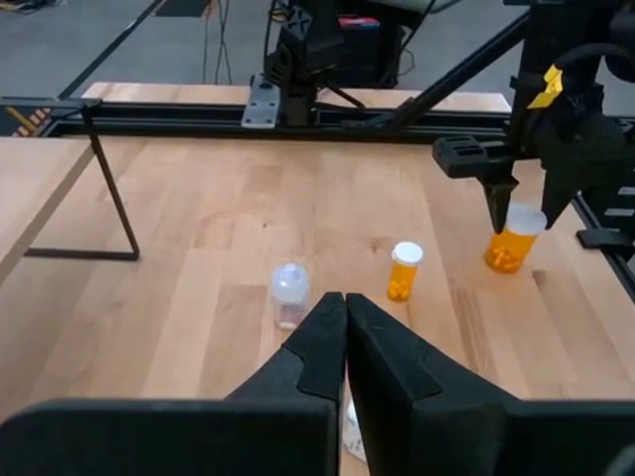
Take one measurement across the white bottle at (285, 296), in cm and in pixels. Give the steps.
True span: about 3.2 cm
Edges: (271, 296), (308, 296)
Span in pixels = 308 - 271 = 37 px
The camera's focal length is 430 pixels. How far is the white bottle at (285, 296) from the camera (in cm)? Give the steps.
Distance = focal length * true span / span in pixels = 430 * 3.2 / 37 = 37.2 cm
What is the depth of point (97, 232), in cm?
49.6
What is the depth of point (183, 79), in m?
2.659
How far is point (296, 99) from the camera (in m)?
0.608
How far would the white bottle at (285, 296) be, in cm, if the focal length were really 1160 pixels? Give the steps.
Distance = focal length * true span / span in pixels = 1160 * 3.2 / 37 = 100.3 cm
